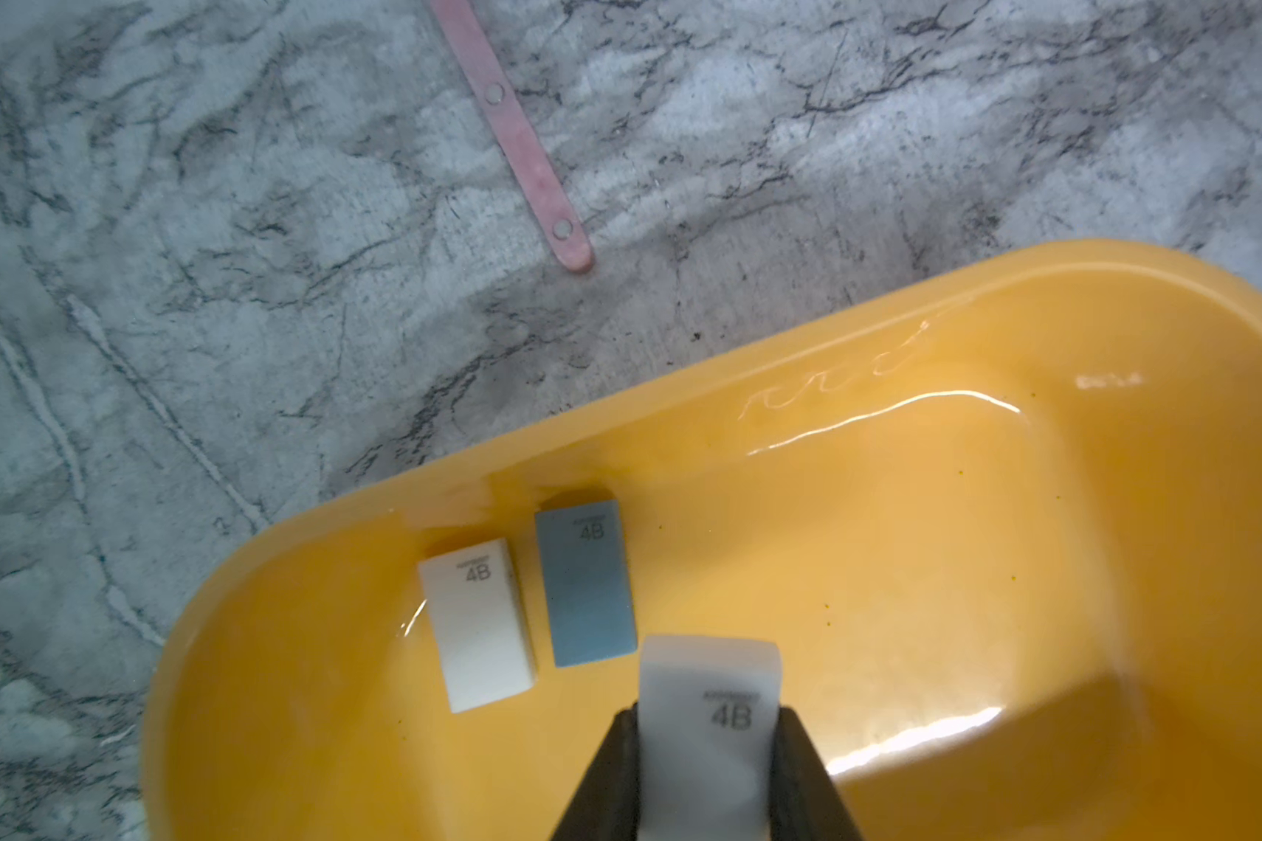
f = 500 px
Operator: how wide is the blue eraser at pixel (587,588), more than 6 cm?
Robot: No.
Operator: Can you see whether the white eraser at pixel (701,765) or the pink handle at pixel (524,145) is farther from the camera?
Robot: The pink handle.
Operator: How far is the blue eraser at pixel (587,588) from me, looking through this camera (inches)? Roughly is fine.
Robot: 6 in.
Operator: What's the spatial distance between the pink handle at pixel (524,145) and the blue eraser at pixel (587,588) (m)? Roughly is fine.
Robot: 0.13 m.
